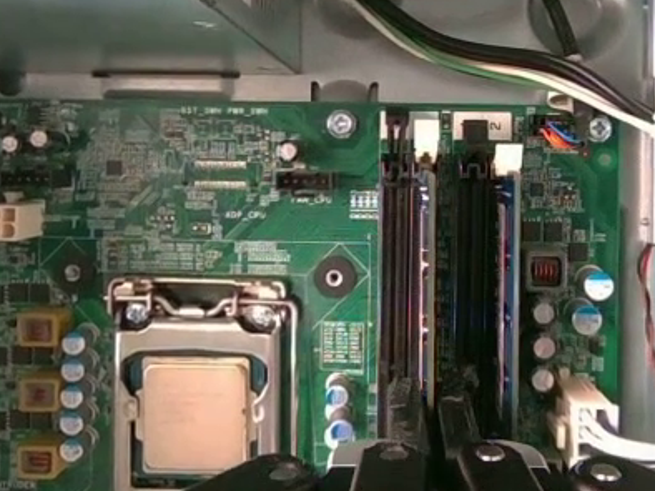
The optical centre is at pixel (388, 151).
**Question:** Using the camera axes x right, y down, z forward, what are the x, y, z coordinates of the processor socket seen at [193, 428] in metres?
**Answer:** (-0.054, 0.077, 0.181)

